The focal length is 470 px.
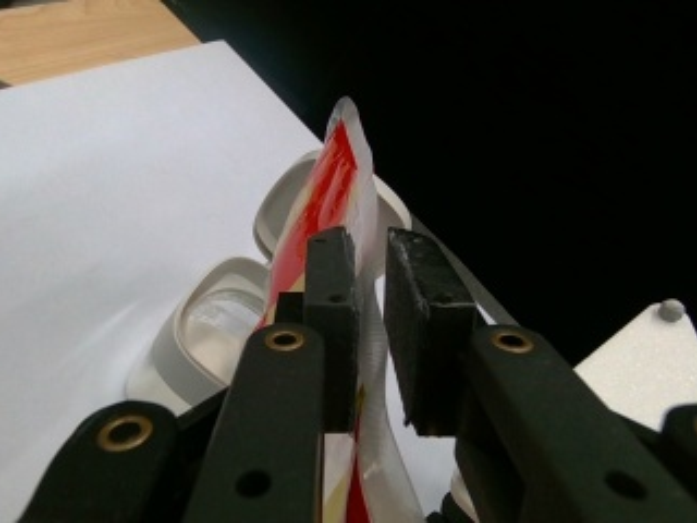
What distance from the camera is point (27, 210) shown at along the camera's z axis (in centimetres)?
30.3

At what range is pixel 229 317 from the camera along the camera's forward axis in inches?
13.59

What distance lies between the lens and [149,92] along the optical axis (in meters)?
0.42

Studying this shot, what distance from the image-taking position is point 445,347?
0.08m

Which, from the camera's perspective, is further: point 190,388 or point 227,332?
point 227,332

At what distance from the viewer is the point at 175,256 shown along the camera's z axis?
1.153ft

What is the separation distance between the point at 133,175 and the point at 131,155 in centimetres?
2.0

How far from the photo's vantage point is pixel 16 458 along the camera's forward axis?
0.24m

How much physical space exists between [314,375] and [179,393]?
0.19 metres

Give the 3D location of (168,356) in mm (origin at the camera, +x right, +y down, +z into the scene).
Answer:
(-86, 45, 221)

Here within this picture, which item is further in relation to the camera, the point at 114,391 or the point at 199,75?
the point at 199,75

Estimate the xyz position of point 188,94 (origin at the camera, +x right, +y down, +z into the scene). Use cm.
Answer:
(-15.4, -16.0, 44.3)

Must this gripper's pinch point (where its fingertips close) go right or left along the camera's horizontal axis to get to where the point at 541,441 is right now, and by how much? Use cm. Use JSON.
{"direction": "right", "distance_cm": 1.9}

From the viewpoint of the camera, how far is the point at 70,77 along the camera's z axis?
377 millimetres

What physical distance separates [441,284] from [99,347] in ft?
0.89

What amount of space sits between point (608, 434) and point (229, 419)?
0.04m

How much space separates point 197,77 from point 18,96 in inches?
6.54

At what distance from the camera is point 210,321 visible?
33.5 centimetres

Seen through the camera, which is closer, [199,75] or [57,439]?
[57,439]

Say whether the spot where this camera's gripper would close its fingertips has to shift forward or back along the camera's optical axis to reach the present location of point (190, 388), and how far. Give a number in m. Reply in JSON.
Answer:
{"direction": "forward", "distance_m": 0.113}

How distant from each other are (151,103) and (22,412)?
0.28 meters

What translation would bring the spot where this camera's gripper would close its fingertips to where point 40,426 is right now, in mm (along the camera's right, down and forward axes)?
(-174, 89, 138)

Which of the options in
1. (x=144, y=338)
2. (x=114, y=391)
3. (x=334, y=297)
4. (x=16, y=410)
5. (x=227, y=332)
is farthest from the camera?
(x=227, y=332)

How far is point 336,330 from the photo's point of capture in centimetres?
8.1

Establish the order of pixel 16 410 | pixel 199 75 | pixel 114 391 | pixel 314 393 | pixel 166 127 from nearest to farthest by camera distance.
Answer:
pixel 314 393
pixel 16 410
pixel 114 391
pixel 166 127
pixel 199 75

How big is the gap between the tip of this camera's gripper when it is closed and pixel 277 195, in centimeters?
14.9

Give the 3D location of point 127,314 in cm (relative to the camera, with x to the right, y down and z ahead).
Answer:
(-14.9, 3.6, 30.9)
